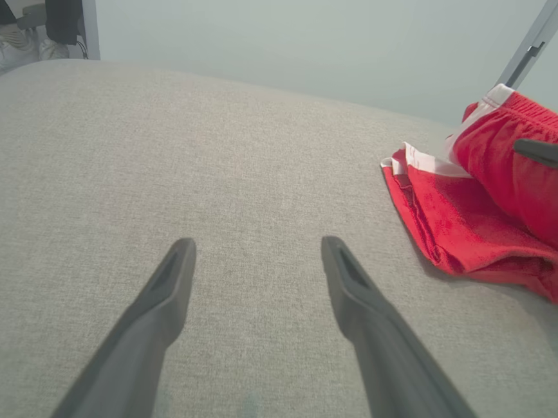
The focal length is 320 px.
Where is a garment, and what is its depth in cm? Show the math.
Location: (470, 229)
Endpoints: (484, 282), (533, 101)
Apparent span = sqrt((533 - 484)^2 + (282 - 101)^2) = 188 px
True span ≈ 14.0 cm
Distance = focal length * true span / apparent span = 320 * 14.0 / 188 = 23.8 cm
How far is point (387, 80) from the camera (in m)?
0.758
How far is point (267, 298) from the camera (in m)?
0.198
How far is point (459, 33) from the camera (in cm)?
68.9
